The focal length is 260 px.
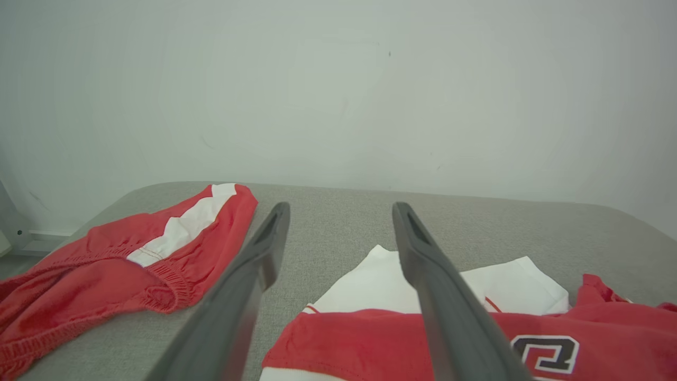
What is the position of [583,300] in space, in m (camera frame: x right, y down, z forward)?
(0.236, 0.112, 0.235)

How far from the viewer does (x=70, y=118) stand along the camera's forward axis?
0.543 meters

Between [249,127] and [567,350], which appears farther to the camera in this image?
[249,127]

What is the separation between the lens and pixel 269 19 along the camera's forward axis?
1.617 ft

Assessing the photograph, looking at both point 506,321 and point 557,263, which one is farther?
point 557,263

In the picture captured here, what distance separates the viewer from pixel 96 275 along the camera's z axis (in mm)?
219

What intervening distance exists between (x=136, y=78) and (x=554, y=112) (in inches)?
36.96

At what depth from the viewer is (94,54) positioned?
494 millimetres

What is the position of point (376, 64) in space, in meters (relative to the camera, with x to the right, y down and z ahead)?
(0.085, -0.246, 0.539)

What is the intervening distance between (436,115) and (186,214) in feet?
1.747

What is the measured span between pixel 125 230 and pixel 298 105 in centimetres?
39.2

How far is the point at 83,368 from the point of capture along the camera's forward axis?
0.599 ft

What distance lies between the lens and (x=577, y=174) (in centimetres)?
68.9

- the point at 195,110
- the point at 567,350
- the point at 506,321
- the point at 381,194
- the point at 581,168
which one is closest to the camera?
the point at 567,350

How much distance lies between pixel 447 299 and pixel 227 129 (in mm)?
597

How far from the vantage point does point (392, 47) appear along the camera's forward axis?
0.527m

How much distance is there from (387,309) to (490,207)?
318 mm

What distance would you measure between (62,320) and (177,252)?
0.312ft

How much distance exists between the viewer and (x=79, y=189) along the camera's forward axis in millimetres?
614

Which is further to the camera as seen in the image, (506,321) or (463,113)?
(463,113)

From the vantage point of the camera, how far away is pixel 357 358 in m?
0.180

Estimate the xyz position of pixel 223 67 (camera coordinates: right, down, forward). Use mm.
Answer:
(-226, -233, 524)

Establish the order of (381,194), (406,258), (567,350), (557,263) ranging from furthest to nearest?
(381,194), (557,263), (567,350), (406,258)
